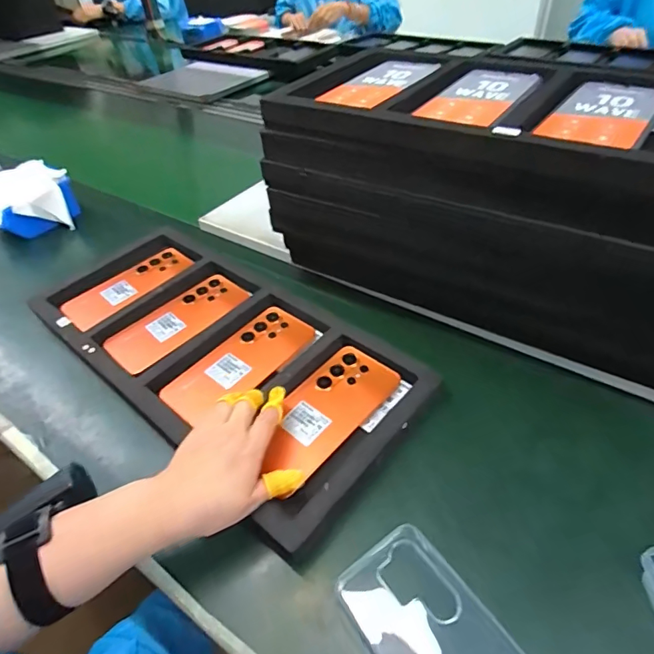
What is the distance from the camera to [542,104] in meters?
0.41

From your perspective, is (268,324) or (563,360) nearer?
(563,360)

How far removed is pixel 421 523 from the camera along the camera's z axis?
15.61 inches

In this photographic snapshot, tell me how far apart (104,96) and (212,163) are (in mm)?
520

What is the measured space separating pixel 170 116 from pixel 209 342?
3.218 ft

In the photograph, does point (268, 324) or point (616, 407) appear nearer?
point (616, 407)

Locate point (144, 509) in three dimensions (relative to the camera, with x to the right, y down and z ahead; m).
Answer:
(-0.133, 0.133, 0.333)

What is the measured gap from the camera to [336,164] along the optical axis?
45.9 centimetres

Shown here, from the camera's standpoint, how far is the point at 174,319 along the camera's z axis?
0.56 m

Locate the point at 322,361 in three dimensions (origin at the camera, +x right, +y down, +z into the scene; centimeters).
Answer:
(-0.5, 3.7, 48.8)

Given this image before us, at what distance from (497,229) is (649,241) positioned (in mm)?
113

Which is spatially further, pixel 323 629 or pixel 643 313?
pixel 643 313

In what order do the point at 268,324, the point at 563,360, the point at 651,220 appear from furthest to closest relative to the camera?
the point at 268,324 → the point at 563,360 → the point at 651,220

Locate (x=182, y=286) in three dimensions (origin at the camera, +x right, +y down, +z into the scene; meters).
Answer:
(-0.191, -0.053, 0.603)

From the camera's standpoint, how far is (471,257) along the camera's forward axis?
0.44 metres

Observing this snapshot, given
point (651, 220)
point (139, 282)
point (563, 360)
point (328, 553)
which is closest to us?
point (651, 220)

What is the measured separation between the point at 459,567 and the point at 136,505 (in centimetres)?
26.0

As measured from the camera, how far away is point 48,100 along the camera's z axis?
1.45 m

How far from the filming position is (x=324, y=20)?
5.264 ft

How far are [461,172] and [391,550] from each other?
0.32m

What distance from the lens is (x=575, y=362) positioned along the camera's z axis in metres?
0.46

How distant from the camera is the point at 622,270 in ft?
1.20

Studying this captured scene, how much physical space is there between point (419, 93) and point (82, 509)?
0.47 meters
